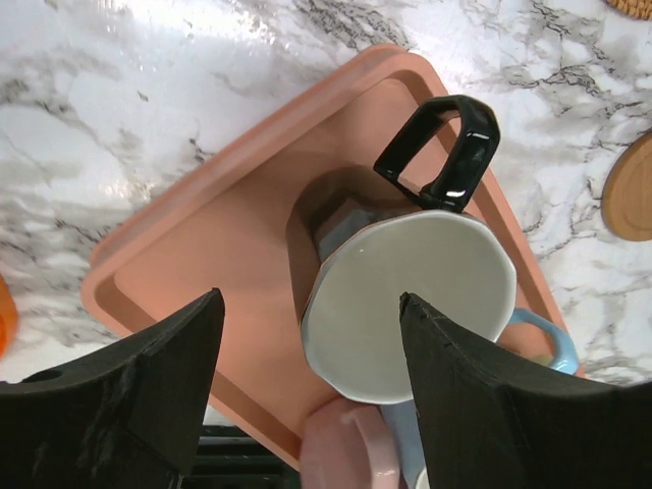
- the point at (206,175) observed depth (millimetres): 220
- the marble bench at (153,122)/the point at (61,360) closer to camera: marble bench at (153,122)
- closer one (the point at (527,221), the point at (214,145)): point at (214,145)
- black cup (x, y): (357,306)
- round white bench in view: no
